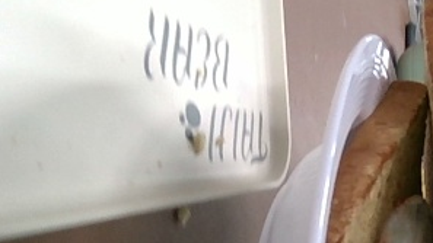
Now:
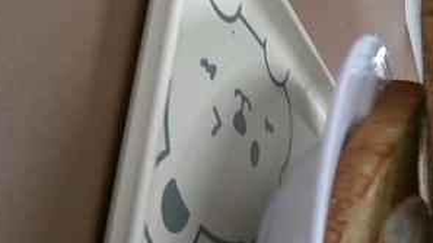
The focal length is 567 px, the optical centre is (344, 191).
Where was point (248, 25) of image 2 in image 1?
out of view
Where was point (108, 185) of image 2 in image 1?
out of view
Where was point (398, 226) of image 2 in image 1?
moved
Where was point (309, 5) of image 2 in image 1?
out of view
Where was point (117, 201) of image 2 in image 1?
out of view
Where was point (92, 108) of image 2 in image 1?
out of view
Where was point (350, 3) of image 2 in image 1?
out of view
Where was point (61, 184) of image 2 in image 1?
out of view
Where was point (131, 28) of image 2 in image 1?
out of view
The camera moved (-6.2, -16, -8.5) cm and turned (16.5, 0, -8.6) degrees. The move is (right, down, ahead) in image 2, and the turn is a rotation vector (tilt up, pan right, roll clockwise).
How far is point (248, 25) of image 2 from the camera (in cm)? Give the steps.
Match in image 1: out of view, so can't triangulate
Estimated depth ≈ 22.1 cm
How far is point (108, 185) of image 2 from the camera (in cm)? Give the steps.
Match in image 1: out of view, so can't triangulate
Estimated depth ≈ 14.7 cm
